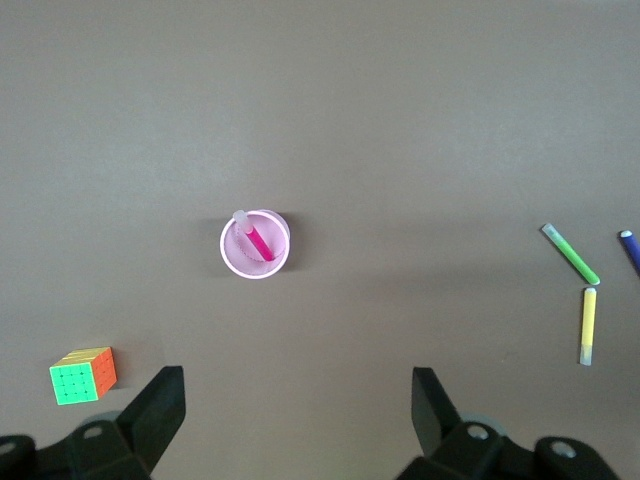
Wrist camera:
Ignoring sideways offset, the pink cup at <241, 255> is ahead of the fingertips along the tool axis by 414mm.
The left/right gap between the gripper fingers and the pink marker at <241, 217> measures 93mm to the left.
For the fingertips to be even with the pink marker at <241, 217>, the arm must advance 330mm.
The left-right offset of the pink cup at <241, 255> with respect to the end effector is 111mm to the left.
